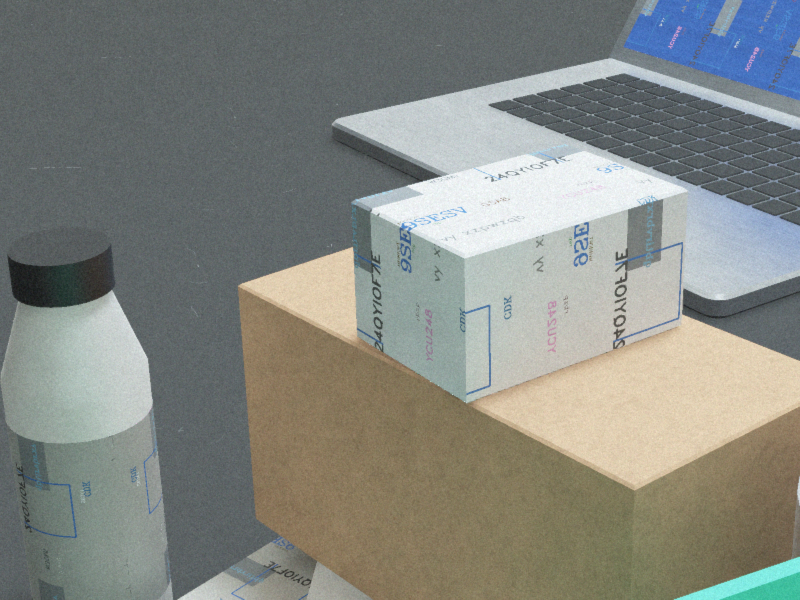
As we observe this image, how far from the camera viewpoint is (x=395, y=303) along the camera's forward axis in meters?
0.417

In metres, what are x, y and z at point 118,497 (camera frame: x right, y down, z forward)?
(-0.085, 0.059, 0.472)

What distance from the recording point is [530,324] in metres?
0.405

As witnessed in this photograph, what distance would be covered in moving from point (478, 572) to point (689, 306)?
326 mm

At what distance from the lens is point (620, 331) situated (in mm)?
426

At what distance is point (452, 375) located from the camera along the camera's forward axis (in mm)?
403

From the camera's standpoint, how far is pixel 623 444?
380 millimetres

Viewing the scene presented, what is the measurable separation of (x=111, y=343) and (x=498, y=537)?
13.1 cm

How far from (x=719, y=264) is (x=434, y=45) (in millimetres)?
476

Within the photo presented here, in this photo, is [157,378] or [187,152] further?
[187,152]

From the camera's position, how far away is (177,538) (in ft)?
1.825

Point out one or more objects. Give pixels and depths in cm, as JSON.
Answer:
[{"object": "bottle", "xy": [81, 426], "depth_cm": 45.8}]

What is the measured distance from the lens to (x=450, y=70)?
3.610 feet

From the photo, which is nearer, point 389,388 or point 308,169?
point 389,388

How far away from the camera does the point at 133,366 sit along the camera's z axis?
1.530 feet

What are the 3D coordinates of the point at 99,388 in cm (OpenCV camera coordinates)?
(-8.8, 2.6, 45.7)

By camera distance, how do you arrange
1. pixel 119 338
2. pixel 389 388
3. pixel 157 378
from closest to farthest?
pixel 389 388 < pixel 119 338 < pixel 157 378

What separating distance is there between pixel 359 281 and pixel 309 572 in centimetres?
11.7
